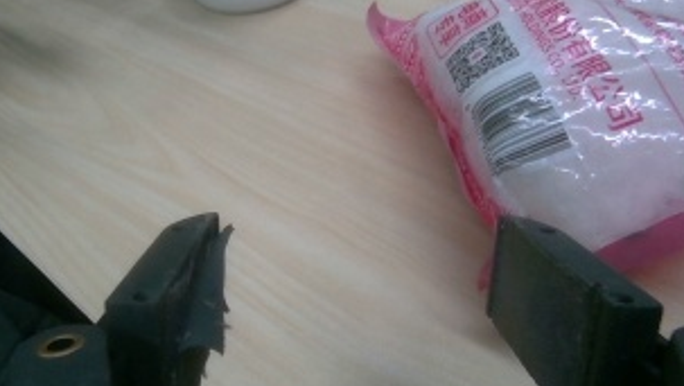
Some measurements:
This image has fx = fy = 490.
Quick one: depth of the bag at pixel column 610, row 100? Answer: It's roughly 5.3 inches from the lens.
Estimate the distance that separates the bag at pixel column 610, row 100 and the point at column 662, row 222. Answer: Estimated: 1.4 inches.
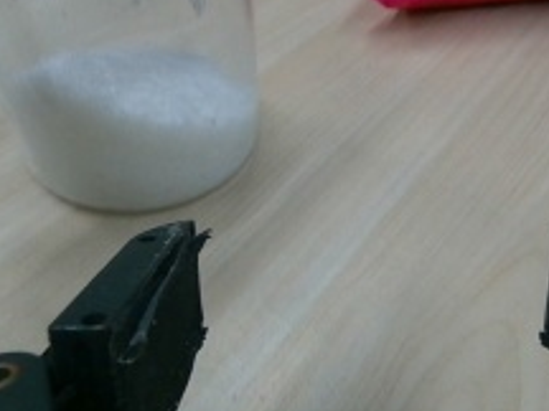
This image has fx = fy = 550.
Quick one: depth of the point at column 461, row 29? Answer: It's roughly 10.3 inches from the lens.
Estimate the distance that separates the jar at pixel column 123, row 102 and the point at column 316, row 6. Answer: Estimated: 6.0 inches.
